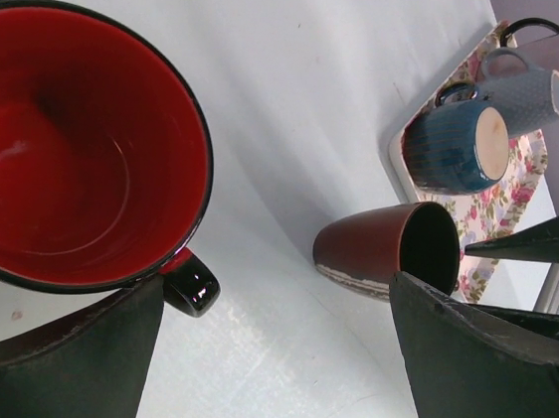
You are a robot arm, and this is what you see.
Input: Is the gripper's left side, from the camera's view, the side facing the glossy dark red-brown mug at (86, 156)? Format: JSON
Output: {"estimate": "yes"}
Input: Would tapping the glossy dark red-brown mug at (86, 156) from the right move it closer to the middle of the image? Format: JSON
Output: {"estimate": "no"}
